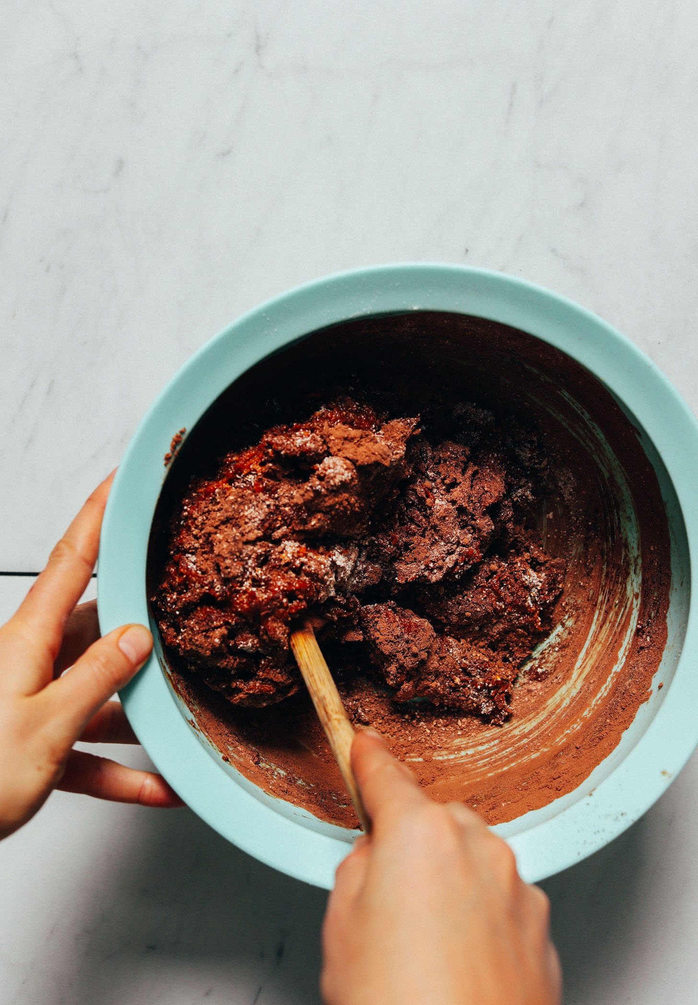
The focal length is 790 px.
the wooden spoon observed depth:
32 cm
